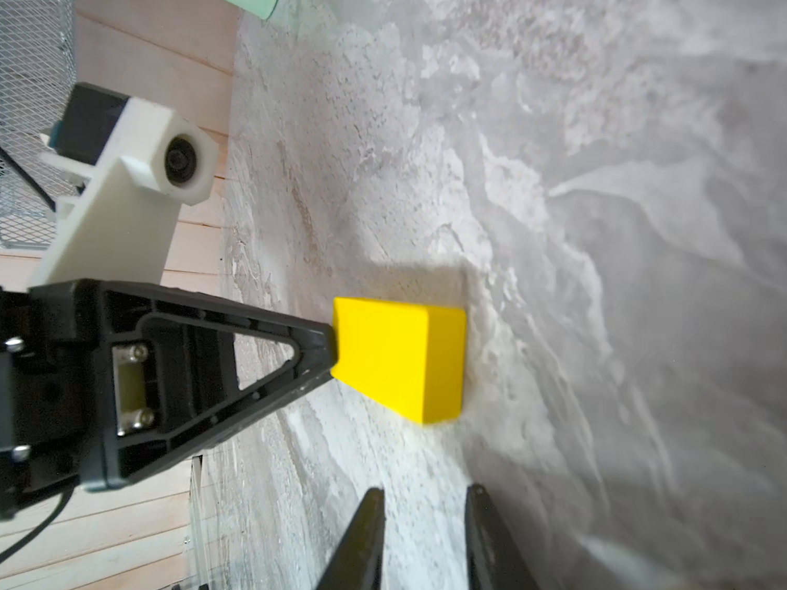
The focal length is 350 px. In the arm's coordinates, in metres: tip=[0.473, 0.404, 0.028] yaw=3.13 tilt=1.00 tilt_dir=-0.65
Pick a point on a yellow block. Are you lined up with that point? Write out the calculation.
Yellow block: at (402, 344)
Spot straight below the gripper: (458, 497)
Error right in the image ≈ -0.003 m
Error up in the image ≈ 0.042 m
Image right, in the arm's axes = (cos(yaw), sin(yaw)) = (cos(3.13), sin(3.13)) = (-1.000, 0.012)
Image up, in the arm's axes = (-sin(yaw), cos(yaw)) = (-0.012, -1.000)
Move = error right × image right + error up × image up = -0.003 × (-1.000, 0.012) + 0.042 × (-0.012, -1.000) = (0.002, -0.042) m
Target = tip + move = (0.473, 0.404) + (0.002, -0.042) = (0.475, 0.362) m
Distance to move = √(0.002² + (-0.042)²) = 0.042 m
Lined up (within 0.02 m)? 0.042 ≥ 0.02, so no
